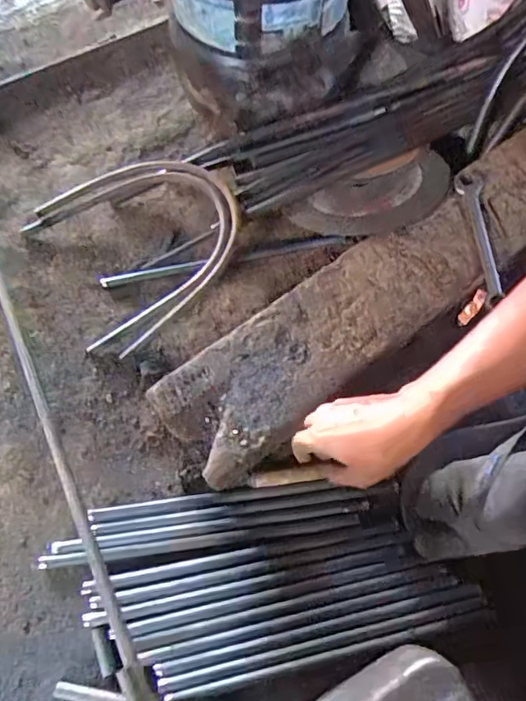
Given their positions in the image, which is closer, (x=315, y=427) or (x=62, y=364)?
(x=315, y=427)

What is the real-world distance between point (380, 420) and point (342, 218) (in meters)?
0.289

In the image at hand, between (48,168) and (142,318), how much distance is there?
311mm

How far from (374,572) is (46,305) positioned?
481 mm

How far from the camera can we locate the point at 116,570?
1.643 ft

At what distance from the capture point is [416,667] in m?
0.429

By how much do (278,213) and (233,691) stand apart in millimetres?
525

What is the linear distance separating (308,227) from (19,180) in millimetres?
415

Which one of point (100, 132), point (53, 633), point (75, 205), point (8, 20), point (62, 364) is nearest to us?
point (53, 633)

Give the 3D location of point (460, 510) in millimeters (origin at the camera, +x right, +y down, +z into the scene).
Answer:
(189, 153, 503)

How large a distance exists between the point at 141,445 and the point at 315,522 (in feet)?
0.653

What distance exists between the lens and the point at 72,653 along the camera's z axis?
1.554ft

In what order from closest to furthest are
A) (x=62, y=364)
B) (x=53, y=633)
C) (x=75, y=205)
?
(x=53, y=633)
(x=62, y=364)
(x=75, y=205)

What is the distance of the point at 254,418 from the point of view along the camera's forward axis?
1.711ft

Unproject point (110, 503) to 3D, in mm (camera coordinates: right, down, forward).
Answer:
(-155, 155, 533)

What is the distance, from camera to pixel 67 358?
61.0cm

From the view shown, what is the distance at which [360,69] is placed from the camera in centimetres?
75.2

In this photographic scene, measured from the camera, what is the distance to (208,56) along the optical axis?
0.674 meters

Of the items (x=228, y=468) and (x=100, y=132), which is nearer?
(x=228, y=468)

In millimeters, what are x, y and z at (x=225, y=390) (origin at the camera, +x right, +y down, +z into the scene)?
(-38, 40, 535)

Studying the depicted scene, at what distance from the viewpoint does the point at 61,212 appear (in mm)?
694

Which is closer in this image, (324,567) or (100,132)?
(324,567)

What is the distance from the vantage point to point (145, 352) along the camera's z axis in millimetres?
616
